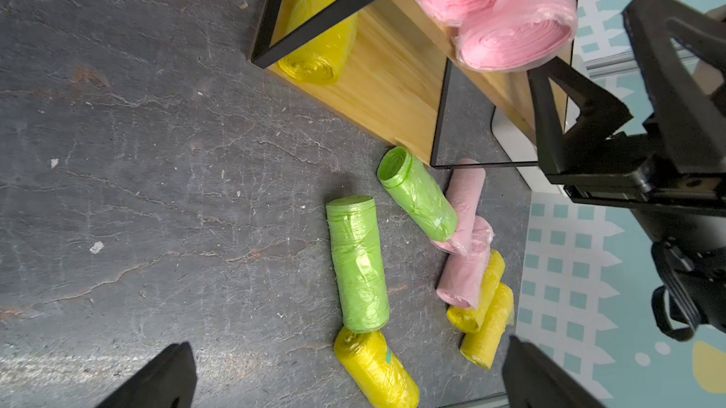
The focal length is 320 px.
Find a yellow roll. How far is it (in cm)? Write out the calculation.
Location: (363, 354)
Endpoints: (361, 389), (400, 362)
Span in pixels = √((400 − 361)² + (389 − 362)²) = 47 px
Physical span ≈ 5.1 cm
Depth = focal length × physical span ÷ span in pixels = 320 × 5.1 ÷ 47 = 34.7 cm
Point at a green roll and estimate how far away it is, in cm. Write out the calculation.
Location: (357, 266)
Endpoints: (349, 196), (367, 332)
Span in pixels = √((367 − 349)² + (332 − 196)²) = 137 px
Physical span ≈ 13.6 cm
Depth = focal length × physical span ÷ span in pixels = 320 × 13.6 ÷ 137 = 31.8 cm
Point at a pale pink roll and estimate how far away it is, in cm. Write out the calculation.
Location: (462, 272)
Endpoints: (454, 306), (478, 216)
Span in pixels = √((478 − 454)² + (306 − 216)²) = 93 px
Physical span ≈ 13.3 cm
Depth = focal length × physical span ÷ span in pixels = 320 × 13.3 ÷ 93 = 45.8 cm
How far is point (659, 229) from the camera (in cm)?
18.4
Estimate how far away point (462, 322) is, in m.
0.49
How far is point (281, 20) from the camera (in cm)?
30.0
